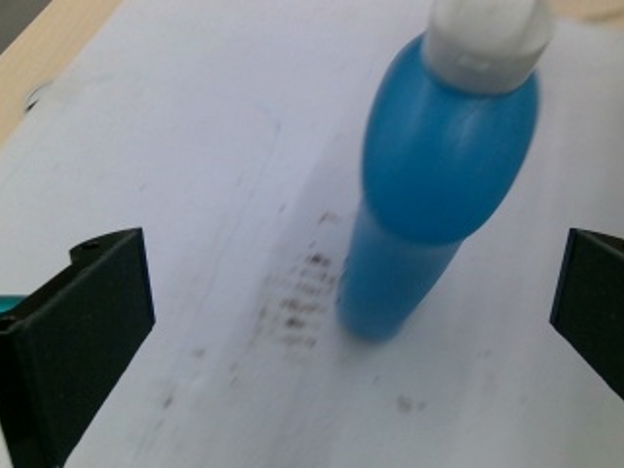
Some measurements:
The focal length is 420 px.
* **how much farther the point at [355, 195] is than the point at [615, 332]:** 8.9in
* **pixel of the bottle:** [441, 166]
